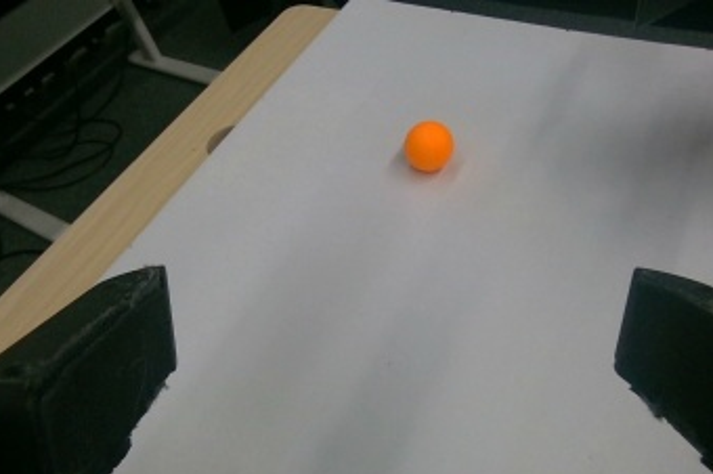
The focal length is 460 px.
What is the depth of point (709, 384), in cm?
6.5
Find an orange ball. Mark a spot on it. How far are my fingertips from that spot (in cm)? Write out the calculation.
Where the fingertips would meet: pixel (393, 281), depth: about 11.4 cm
Orange ball: pixel (430, 137), depth: about 36.0 cm
Forward = object depth - fingertip depth = 36.0 - 11.4 = 24.6 cm
Right of the fingertips: about 5.1 cm
Down from the fingertips: about -9.8 cm
Total distance = sqrt(forward^2 + right^2 + down^2) = sqrt(24.6^2 + 5.1^2 + (-9.8)^2) = 27.0 cm
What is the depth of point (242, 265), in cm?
36.5
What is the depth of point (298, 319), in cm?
33.3
